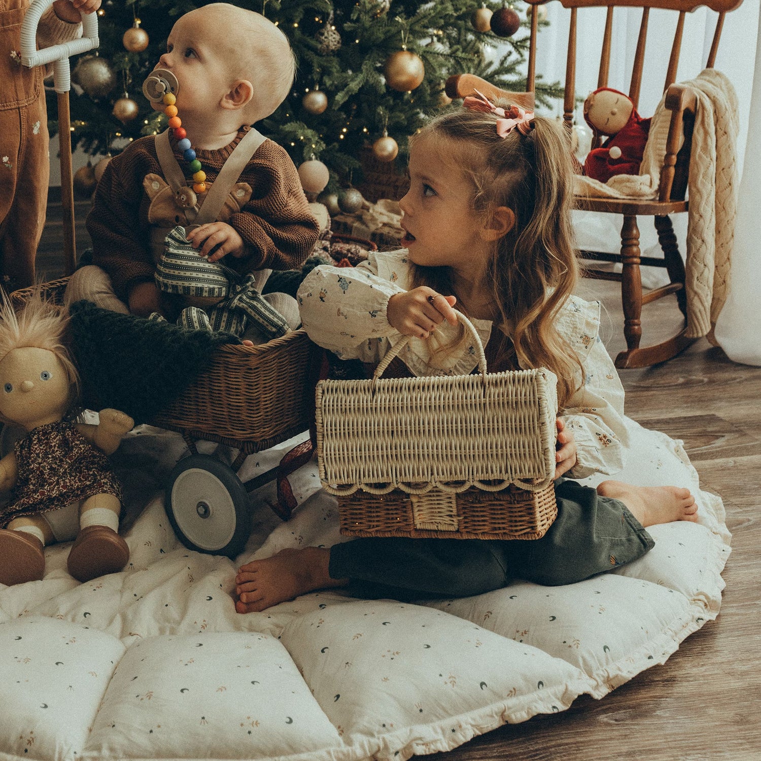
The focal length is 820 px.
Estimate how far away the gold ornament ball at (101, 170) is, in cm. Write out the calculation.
Edges: (110, 157), (96, 183)
Actual span ≈ 8.2 cm
Span in the image = √((110 − 96)² + (183 − 157)²) = 30 px
Depth = focal length × actual span ÷ span in the image = 820 × 8.2 ÷ 30 = 224.1 cm
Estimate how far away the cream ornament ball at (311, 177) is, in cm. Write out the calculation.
Edges: (316, 159), (316, 194)
Actual span ≈ 9.5 cm
Span in the image = 194 − 159 = 35 px
Depth = focal length × actual span ÷ span in the image = 820 × 9.5 ÷ 35 = 222.6 cm
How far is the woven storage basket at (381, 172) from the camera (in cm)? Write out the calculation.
Edges: (367, 142), (367, 199)
Actual span ≈ 19.3 cm
Span in the image = 199 − 142 = 57 px
Depth = focal length × actual span ÷ span in the image = 820 × 19.3 ÷ 57 = 277.6 cm
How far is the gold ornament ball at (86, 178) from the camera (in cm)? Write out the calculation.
Edges: (88, 162), (88, 198)
Actual span ≈ 10.8 cm
Span in the image = 198 − 162 = 36 px
Depth = focal length × actual span ÷ span in the image = 820 × 10.8 ÷ 36 = 246.0 cm
